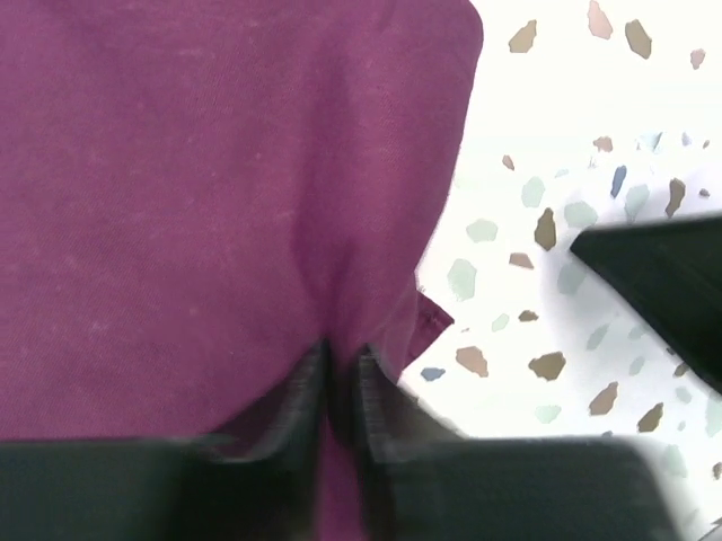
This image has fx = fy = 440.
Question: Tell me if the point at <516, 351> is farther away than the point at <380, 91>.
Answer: Yep

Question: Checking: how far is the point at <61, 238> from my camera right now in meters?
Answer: 0.181 m

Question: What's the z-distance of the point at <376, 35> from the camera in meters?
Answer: 0.186 m

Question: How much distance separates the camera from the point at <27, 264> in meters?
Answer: 0.179 m

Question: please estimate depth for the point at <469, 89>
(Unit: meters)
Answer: 0.200 m

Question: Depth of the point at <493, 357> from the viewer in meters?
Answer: 0.220 m

